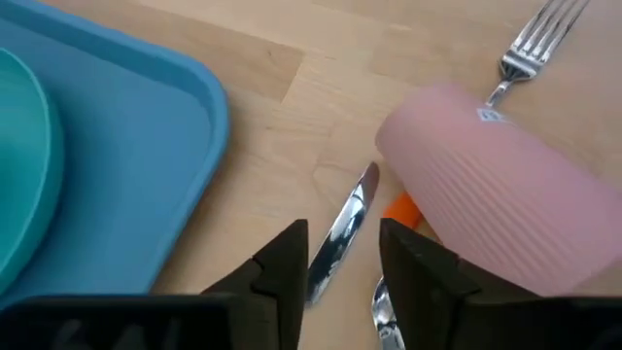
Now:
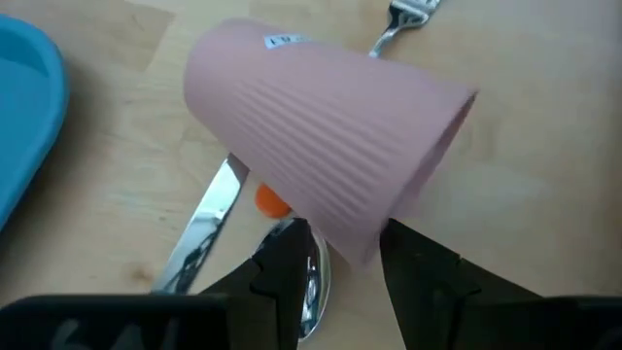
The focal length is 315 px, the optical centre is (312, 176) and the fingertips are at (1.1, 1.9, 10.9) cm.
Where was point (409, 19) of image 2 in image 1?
[519, 74]
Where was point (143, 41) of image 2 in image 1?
[278, 75]
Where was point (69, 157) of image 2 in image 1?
[222, 173]
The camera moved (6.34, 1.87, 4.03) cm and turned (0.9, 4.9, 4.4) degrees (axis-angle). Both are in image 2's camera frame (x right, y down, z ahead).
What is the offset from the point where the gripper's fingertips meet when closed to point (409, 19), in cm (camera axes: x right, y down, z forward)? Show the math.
In image 1: (519, 74)
Lens distortion: small
Without the rotation = (519, 74) rotated by (-0.9, -4.9, -4.4) degrees = (474, 71)
Shift in x = 474 - 409 = 65 px
Pixels from centre = 474 - 312 = 162 px
Depth = (focal length * move right - pixels from centre * move ahead) / shift = (315 * 6.34 - 162 * 4.03) / 65 = (1997.1 - 652.86) / 65 = 1344.24 / 65 = 20.7 cm
Right of the camera = (x - centre x) * depth / focal length = (409 - 312) * 20.7 / 315 = 6.4 cm
Down from the camera = (y - centre y) * depth / focal length = (19 - 176) * 20.7 / 315 = -10.3 cm
Offset = (right, down, depth) - fingertips = (6.4, -10.3, 20.7) - (1.1, 1.9, 10.9) = (5.3, -12.2, 9.8) cm
Between the fingers? no
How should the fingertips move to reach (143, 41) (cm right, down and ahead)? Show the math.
In image 1: (278, 75)
Lens distortion: small
Without the rotation = (278, 75) rotated by (-0.9, -4.9, -4.4) degrees = (243, 83)
Shift in x = 243 - 143 = 100 px
Pixels from centre = 243 - 312 = -69 px
Depth = (focal length * move right - pixels from centre * move ahead) / shift = (315 * 6.34 - (-69) * 4.03) / 100 = (1997.1 - (-278.07)) / 100 = 2275.17 / 100 = 22.8 cm
Right of the camera: about -12.4 cm
Down from the camera: about -9.9 cm
Offset = (right, down, depth) - fingertips = (-12.4, -9.9, 22.8) - (1.1, 1.9, 10.9) = (-13.5, -11.8, 11.9) cm
Between the fingers? no
